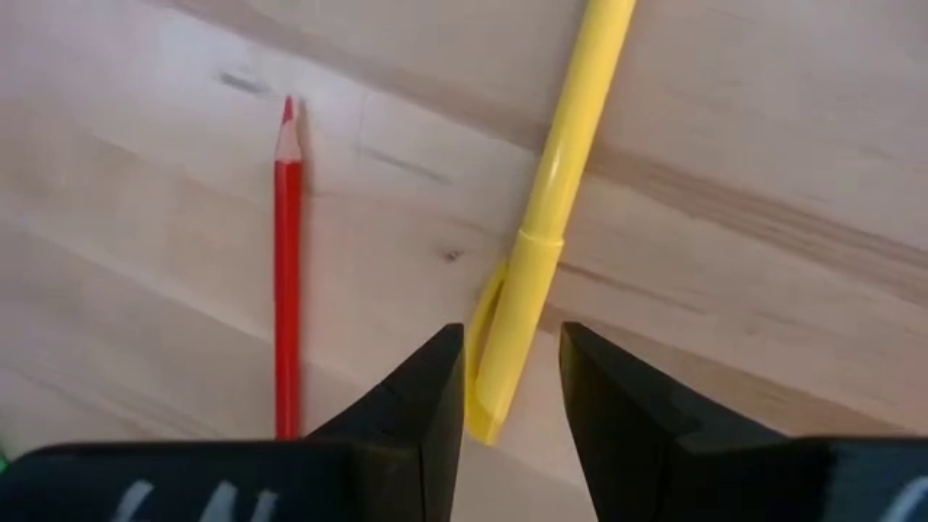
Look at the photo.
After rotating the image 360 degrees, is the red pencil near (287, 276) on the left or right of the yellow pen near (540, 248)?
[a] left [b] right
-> [a]
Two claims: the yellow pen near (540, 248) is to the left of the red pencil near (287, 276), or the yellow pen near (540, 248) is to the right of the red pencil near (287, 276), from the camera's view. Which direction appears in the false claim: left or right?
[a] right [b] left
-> [b]
